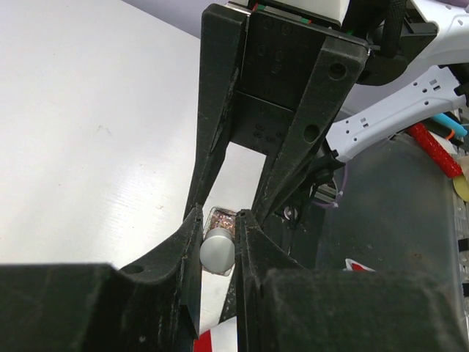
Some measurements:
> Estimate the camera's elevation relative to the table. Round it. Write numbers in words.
Fifty centimetres
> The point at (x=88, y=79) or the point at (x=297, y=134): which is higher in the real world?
The point at (x=297, y=134)
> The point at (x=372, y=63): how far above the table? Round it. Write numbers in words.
Thirty-eight centimetres
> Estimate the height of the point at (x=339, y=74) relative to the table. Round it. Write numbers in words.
Forty-two centimetres
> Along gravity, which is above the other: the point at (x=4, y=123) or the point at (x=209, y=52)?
The point at (x=209, y=52)
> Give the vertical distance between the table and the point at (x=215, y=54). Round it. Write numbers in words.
Forty centimetres
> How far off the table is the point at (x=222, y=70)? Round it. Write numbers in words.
Forty centimetres
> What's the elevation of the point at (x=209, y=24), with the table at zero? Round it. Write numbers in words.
Forty-one centimetres
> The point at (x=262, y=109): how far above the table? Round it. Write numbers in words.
Thirty-seven centimetres
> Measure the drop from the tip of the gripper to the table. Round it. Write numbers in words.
Thirty-seven centimetres
